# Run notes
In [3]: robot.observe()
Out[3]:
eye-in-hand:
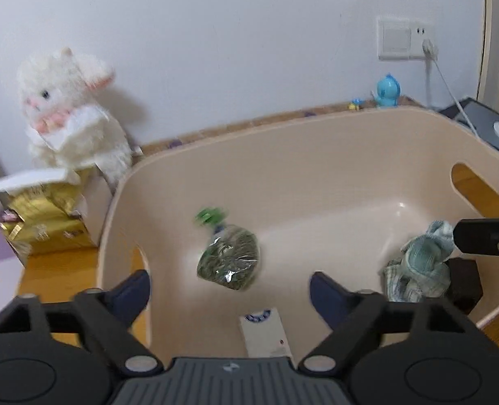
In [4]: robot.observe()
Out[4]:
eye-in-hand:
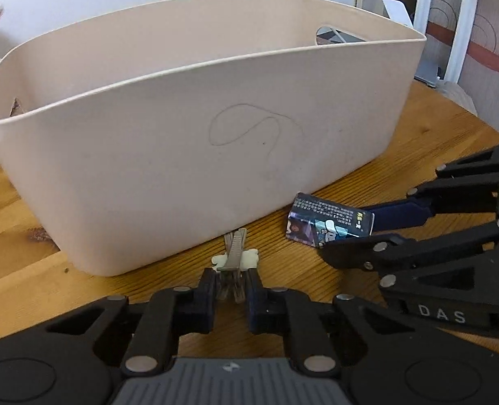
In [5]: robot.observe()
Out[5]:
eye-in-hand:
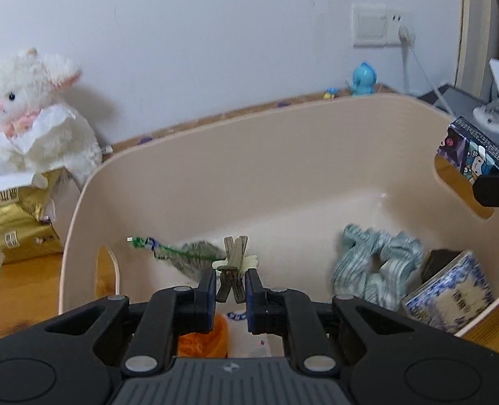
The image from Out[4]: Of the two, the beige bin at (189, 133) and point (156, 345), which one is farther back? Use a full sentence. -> Between the beige bin at (189, 133) and point (156, 345), the greater distance from the camera belongs to the beige bin at (189, 133).
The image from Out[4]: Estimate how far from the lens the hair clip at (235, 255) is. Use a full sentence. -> The camera is separated from the hair clip at (235, 255) by 15.8 cm.
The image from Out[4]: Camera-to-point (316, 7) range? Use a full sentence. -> From the look of it, point (316, 7) is 26.6 cm from the camera.
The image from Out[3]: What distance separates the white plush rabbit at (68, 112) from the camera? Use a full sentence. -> Along the camera's viewing axis, the white plush rabbit at (68, 112) is 34.5 cm out.
